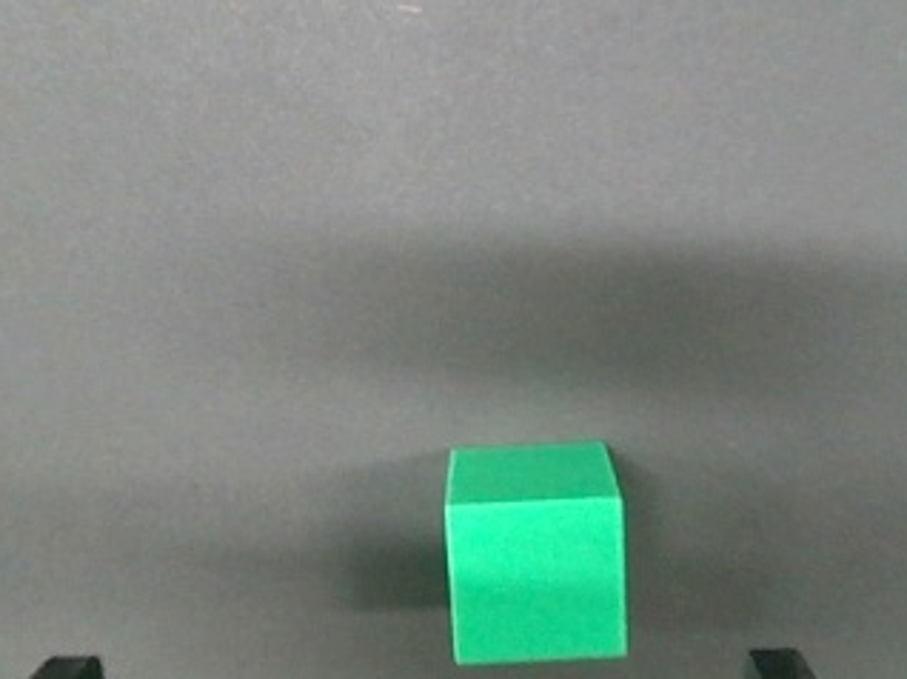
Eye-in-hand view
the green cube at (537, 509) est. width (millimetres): 34
